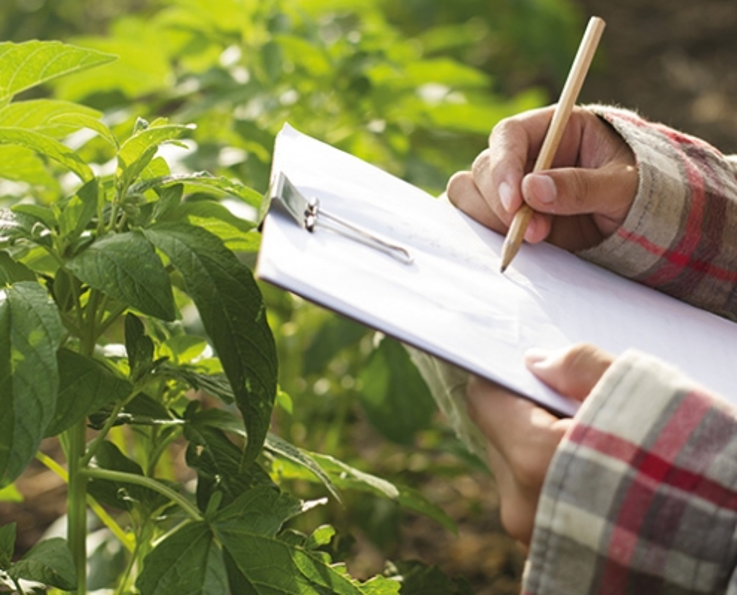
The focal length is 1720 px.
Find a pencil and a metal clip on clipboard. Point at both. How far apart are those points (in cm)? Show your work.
Pencil: pixel (556, 133), depth ~ 100.5 cm
Metal clip on clipboard: pixel (328, 220), depth ~ 91.2 cm
Offset across the image ~ 14.3 cm
Depth offset = 100.5 - 91.2 = 9.3 cm
Distance = sqrt(offset across the image**2 + depth offset**2) = sqrt(14.3**2 + 9.3**2) = 17.1 cm
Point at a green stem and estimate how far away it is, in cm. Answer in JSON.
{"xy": [146, 484], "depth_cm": 94.5}
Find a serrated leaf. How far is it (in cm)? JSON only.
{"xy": [228, 319], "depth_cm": 91.1}
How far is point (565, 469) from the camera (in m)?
0.828
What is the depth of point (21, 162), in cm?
107.5
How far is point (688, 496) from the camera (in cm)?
82.5
